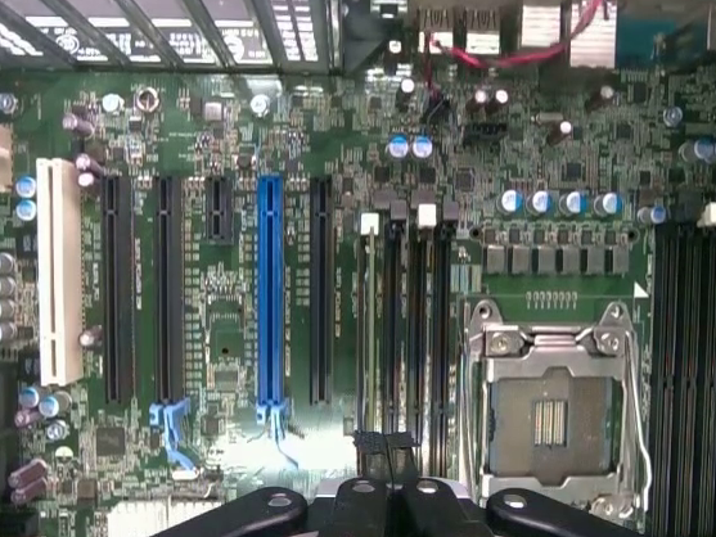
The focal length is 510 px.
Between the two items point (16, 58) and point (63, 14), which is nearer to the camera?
point (63, 14)

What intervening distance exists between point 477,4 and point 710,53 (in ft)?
0.30

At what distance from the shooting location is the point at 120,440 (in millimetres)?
206

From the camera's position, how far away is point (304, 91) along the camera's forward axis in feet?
0.68

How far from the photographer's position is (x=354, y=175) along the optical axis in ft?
0.69

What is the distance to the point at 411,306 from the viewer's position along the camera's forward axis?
0.21 metres

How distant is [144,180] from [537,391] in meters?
0.18

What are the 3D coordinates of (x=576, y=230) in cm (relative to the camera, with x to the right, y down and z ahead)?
(9.1, -1.6, 21.1)

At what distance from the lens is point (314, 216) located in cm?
20.1

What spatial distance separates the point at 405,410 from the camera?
0.21 meters

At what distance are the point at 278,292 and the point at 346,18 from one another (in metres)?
0.11

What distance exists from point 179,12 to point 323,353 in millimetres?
131

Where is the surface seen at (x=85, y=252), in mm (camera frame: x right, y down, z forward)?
(-110, -6, 206)

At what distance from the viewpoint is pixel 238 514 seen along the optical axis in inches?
3.67

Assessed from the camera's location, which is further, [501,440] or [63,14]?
[501,440]

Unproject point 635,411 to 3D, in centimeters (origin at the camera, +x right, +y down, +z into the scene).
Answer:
(11.6, 6.0, 20.7)

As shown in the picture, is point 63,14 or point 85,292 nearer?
point 63,14

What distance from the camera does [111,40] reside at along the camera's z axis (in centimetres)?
18.3

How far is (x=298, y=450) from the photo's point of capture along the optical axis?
20.8 centimetres

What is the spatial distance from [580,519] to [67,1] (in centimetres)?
19.4

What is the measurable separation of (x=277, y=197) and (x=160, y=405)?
0.09 m
